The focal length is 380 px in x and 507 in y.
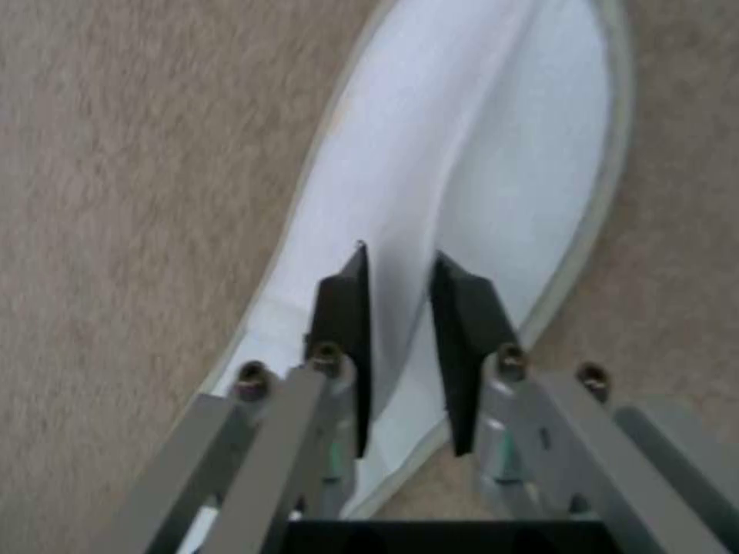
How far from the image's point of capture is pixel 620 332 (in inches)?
4.63

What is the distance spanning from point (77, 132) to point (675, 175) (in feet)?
0.94

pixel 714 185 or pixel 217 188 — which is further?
pixel 217 188

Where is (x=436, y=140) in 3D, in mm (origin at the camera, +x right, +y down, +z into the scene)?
(22, -35, 127)

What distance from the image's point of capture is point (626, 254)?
0.384 feet

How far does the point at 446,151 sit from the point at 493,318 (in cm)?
5.0

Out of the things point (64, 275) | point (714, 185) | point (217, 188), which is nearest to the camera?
point (714, 185)

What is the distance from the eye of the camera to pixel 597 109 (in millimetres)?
119

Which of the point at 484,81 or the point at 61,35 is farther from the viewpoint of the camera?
the point at 61,35

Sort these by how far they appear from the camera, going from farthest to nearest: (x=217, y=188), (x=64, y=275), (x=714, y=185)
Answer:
(x=64, y=275) → (x=217, y=188) → (x=714, y=185)

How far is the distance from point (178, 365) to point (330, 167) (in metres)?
0.11

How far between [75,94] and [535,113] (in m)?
0.25

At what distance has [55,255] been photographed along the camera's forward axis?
21.9 centimetres

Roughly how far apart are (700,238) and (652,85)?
1.52 inches

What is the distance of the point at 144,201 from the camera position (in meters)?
0.19

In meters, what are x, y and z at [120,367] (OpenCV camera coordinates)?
(-0.137, 0.038, 0.199)

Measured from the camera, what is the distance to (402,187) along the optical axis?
0.434 feet

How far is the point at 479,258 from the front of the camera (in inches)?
5.22

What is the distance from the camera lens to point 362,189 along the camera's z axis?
14.3 centimetres

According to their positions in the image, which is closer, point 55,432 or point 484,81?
point 484,81

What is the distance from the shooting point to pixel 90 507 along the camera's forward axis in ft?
0.68

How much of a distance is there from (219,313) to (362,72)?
0.11 m

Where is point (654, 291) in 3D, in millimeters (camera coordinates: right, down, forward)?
(89, 4, 114)
